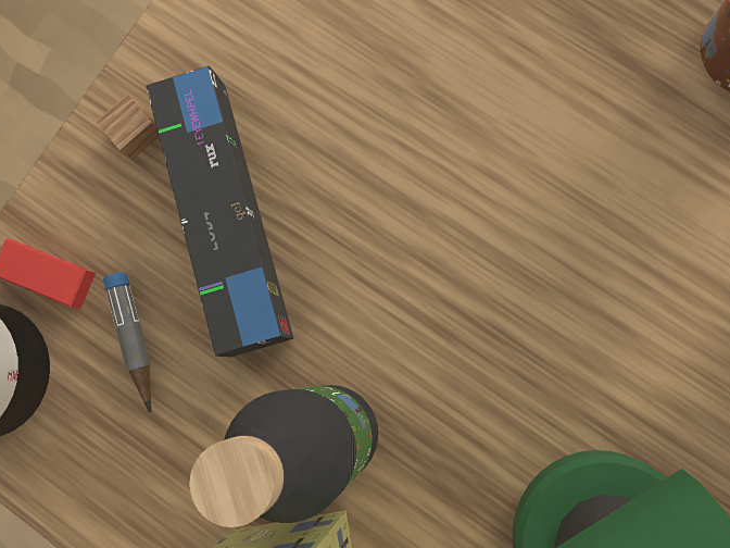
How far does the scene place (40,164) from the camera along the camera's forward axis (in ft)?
1.850

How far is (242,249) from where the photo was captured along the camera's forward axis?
0.503 m

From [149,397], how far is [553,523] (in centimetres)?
25.6

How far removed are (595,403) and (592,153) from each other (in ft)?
0.512

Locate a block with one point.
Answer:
(128, 126)

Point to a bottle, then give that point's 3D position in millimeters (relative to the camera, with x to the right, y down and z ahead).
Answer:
(285,457), at (-30, 70, 321)

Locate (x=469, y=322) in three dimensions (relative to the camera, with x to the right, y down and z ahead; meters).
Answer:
(0.065, 0.030, 0.521)

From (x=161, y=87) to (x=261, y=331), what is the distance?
6.45 inches

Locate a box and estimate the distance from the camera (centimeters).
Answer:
[218,213], 50.8 centimeters

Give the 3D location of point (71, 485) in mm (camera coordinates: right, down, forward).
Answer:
(-186, 134, 537)

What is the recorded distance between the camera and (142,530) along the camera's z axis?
0.529 m

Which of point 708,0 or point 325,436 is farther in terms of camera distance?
point 708,0

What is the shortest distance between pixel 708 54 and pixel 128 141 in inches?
14.32

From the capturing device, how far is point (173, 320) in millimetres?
542

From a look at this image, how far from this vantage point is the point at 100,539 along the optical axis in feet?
1.742

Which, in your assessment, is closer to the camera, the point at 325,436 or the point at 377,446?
the point at 325,436

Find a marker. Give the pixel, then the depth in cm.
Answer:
(129, 333), 52.9 cm

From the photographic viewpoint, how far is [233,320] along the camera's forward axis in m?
0.499

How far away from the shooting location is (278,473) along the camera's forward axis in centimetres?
30.2

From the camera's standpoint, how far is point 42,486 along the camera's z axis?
1.767 ft
